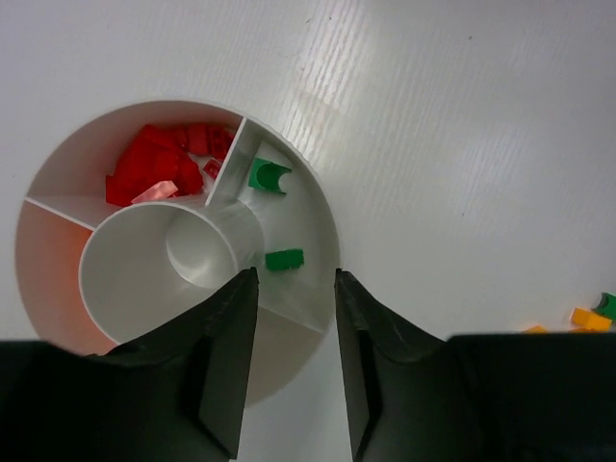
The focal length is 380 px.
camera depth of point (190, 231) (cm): 21.2
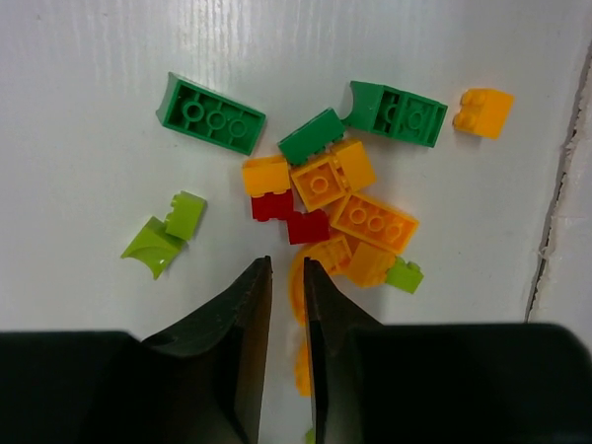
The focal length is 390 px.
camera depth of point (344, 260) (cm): 15.5
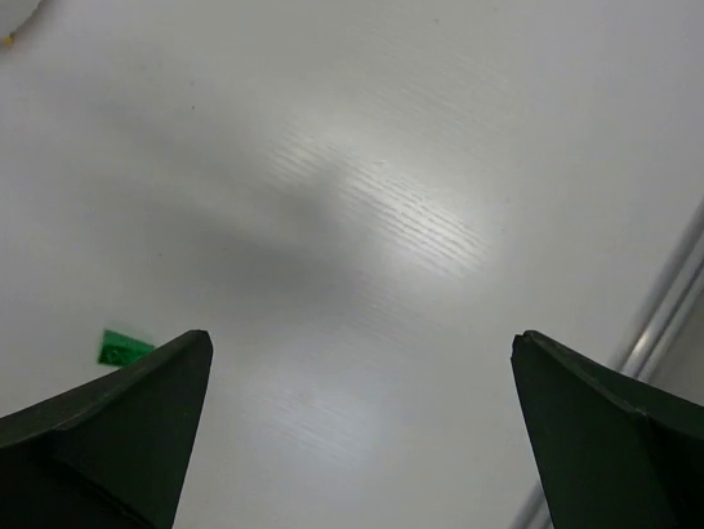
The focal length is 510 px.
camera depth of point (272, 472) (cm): 35.4
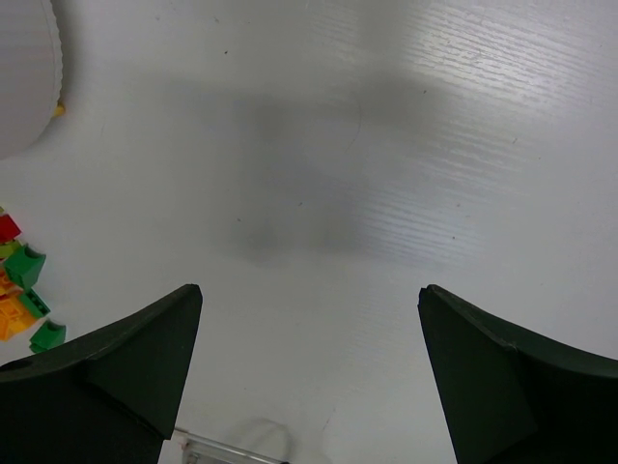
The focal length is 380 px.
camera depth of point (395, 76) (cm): 18.3
